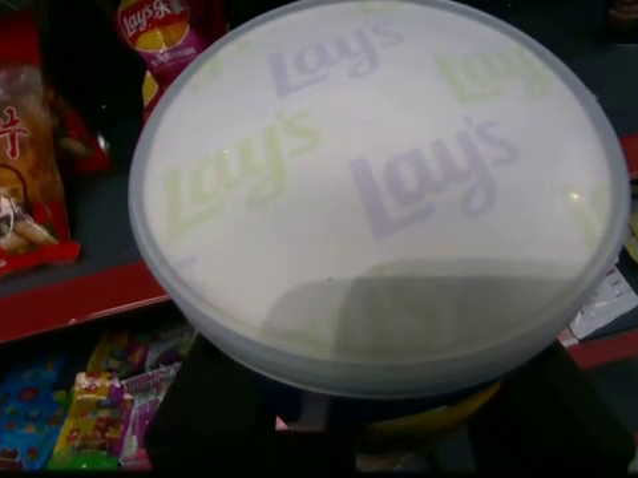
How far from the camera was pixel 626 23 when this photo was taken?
1.537 feet

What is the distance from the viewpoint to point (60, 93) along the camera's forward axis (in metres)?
0.49

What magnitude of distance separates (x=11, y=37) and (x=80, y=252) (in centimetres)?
24.2

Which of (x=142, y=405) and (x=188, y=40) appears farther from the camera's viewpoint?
(x=142, y=405)

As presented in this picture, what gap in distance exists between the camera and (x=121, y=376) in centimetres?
75.0

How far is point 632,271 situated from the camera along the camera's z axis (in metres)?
0.72

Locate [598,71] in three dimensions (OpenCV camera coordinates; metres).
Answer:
(0.292, -0.175, 0.434)

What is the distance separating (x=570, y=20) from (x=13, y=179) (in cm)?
64.7

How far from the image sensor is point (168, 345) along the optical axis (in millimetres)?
793

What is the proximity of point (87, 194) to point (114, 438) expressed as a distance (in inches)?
17.41

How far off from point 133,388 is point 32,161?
17.86 inches

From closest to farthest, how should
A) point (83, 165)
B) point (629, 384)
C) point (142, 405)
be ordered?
point (83, 165) < point (142, 405) < point (629, 384)

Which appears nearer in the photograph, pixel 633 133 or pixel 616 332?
pixel 633 133

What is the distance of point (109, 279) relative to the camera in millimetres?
354

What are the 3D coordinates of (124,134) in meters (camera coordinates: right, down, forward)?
(-0.233, -0.125, 0.519)

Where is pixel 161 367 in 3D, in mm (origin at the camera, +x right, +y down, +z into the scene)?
(-270, 221, 736)

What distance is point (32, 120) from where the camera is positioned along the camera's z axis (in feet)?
1.35

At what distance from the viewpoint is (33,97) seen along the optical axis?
42.4 centimetres

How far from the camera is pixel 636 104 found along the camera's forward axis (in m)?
0.38

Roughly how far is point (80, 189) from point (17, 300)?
143 millimetres

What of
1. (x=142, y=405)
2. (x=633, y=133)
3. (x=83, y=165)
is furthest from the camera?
(x=142, y=405)

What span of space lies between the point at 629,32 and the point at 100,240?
0.60 m

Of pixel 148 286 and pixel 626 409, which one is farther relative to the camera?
pixel 626 409
